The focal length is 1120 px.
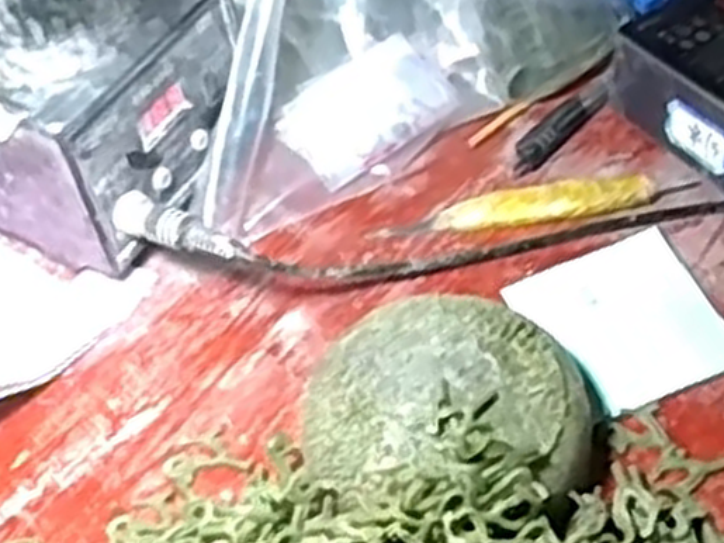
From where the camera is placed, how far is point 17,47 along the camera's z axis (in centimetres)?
47.4

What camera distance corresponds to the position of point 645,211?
50.5 cm

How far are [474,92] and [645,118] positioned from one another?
8.4 centimetres

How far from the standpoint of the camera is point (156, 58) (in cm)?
46.8

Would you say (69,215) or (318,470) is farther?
(69,215)

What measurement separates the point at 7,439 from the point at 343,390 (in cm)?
14.1

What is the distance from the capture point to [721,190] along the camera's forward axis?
50.7cm

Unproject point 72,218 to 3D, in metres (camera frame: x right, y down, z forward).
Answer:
(-0.120, -0.022, 0.466)

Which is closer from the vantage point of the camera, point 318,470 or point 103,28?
point 318,470

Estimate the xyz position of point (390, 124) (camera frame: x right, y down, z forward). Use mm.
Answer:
(13, -70, 530)

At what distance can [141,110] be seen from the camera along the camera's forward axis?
1.549 feet

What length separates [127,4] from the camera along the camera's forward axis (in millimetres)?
483

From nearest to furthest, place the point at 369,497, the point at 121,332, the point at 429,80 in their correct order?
the point at 369,497
the point at 121,332
the point at 429,80

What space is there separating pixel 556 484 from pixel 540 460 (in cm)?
1.0

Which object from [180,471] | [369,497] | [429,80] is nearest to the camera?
[369,497]

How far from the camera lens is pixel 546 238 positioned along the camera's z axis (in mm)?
497

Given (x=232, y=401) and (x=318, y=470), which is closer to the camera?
(x=318, y=470)

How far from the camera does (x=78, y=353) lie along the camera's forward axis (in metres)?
0.472

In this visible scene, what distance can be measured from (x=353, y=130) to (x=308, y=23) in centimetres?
5.8

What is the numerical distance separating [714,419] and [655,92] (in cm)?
16.1

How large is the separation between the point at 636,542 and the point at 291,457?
131mm

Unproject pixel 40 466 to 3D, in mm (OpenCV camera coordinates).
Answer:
(-126, 76, 445)

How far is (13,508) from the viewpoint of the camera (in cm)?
43.5
